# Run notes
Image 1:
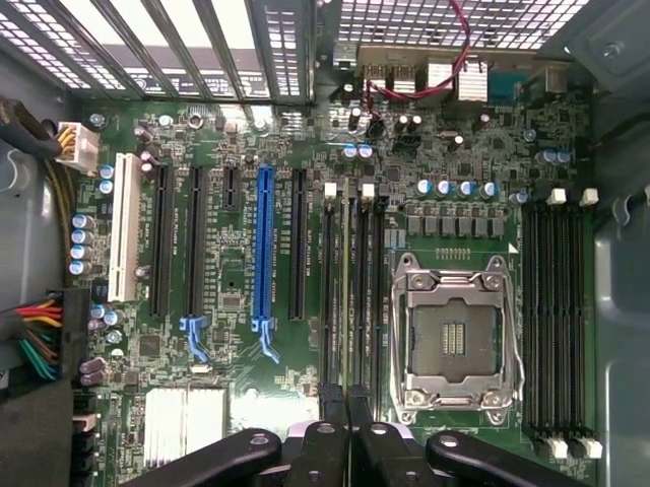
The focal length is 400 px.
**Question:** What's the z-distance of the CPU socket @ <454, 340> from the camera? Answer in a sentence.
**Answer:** It's about 9.5 inches away.

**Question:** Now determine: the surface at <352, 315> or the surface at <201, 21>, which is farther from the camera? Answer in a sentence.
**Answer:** The surface at <352, 315> is further away.

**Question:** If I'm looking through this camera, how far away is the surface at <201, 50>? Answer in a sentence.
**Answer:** It's 7.6 inches away.

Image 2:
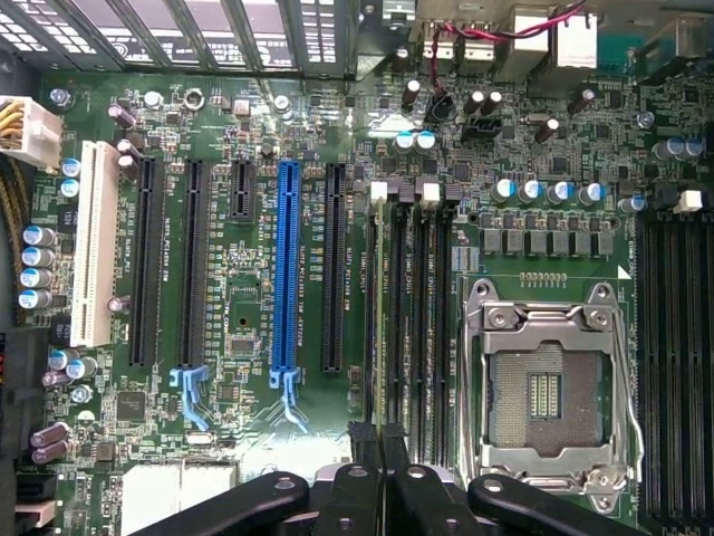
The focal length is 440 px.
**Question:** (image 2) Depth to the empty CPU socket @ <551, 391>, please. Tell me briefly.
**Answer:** Close to 7.7 inches.

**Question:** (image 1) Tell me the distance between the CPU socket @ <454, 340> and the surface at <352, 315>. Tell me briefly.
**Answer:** Straight line: 2.5 inches.

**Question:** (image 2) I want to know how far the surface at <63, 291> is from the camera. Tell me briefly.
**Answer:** 7.6 inches or so.

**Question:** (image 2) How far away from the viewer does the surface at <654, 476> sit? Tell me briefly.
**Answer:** Maybe 7.7 inches.

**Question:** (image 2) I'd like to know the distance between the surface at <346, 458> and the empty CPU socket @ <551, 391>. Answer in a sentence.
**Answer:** It's about 3.8 inches.

